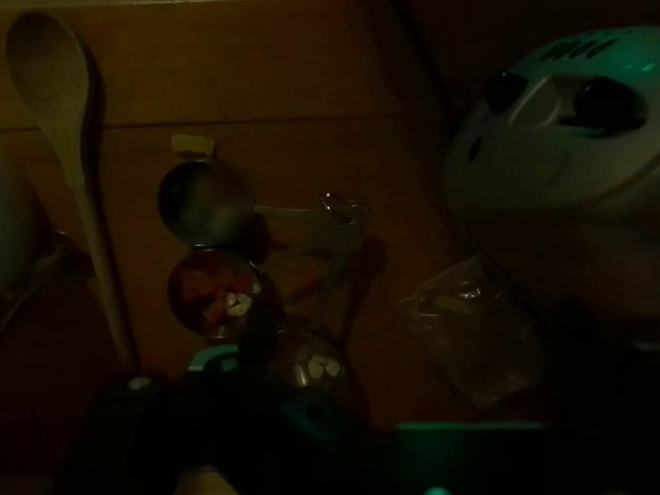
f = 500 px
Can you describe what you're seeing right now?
In a dimly lit scene, a wooden surface holds a wooden spoon, round metal scoops joined by a ring, some with small red and pale pieces in them, a clear plastic bag, and a rounded pale appliance on the right, with your dark gripper at the bottom.
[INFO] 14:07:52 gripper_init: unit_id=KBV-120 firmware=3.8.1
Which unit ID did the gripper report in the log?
The gripper reported unit ID KBV-120.
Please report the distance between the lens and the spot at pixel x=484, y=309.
39.1 centimeters
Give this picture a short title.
Measuring cups on a dim wooden surface
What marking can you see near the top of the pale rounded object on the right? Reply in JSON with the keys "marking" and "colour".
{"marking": "a row of short, slanted marks", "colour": "dark"}
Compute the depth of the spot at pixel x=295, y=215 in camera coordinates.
38.1 centimeters
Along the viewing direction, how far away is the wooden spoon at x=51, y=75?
34.7 centimeters
